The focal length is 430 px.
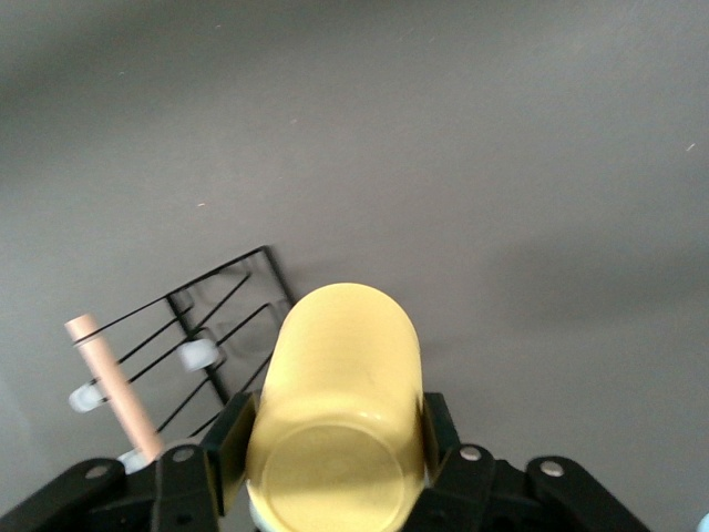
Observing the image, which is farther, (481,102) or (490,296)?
(490,296)

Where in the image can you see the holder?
(212, 334)

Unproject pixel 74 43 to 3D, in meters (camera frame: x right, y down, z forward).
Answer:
(-0.281, -0.223, 0.422)

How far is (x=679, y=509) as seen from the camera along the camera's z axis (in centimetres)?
41.8

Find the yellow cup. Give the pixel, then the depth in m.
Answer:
[338,400], 0.128 m

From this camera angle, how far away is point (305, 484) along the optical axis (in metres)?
0.132

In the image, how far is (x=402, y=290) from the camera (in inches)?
16.49

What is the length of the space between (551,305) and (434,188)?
6.00 inches

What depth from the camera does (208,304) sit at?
464 mm

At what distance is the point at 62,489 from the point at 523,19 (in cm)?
40.7

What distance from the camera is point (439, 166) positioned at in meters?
0.385

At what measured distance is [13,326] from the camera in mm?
522

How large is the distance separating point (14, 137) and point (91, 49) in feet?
0.451

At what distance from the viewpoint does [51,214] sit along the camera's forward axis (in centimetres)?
47.4

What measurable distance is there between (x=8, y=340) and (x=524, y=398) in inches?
24.03

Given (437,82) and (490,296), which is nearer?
(437,82)

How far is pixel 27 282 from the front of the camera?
1.648ft

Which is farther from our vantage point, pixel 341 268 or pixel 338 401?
pixel 341 268

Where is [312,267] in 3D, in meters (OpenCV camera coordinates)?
(-0.044, 0.000, 0.431)
